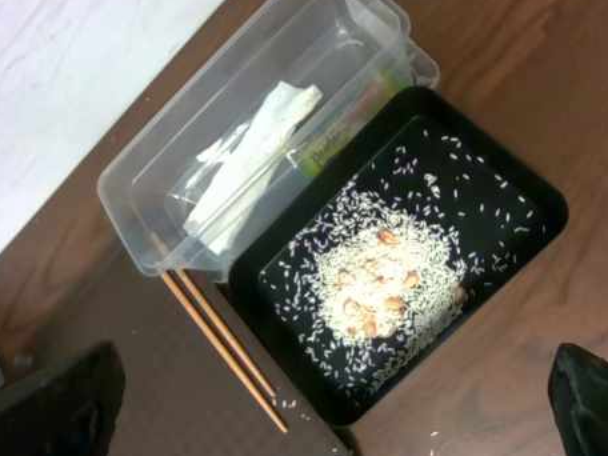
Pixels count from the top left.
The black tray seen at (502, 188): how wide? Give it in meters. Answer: Around 0.190 m across.
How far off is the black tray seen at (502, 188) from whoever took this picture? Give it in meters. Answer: Estimated at 0.387 m.
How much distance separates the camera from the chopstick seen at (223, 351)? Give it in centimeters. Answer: The chopstick seen at (223, 351) sits about 45.2 cm away.
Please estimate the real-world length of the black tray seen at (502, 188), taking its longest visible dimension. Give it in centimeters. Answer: It measures roughly 28.8 cm.
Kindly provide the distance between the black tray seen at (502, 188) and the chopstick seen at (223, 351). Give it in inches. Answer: My estimate is 12.6 in.
